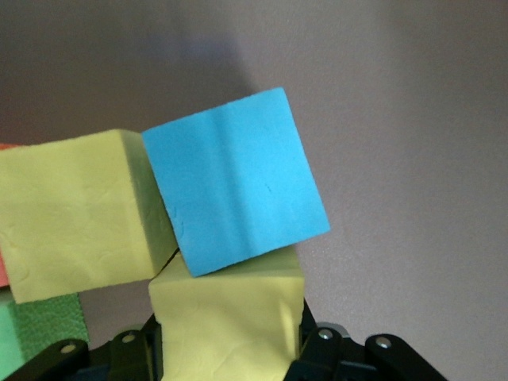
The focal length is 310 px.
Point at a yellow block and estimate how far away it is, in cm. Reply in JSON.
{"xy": [225, 317], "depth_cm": 12.1}
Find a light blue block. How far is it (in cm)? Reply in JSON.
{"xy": [235, 183], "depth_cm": 12.3}
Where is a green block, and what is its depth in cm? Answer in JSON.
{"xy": [40, 332], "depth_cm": 14.2}
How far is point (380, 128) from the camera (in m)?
0.184
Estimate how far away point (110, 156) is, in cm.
12.1
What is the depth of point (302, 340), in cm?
12.0
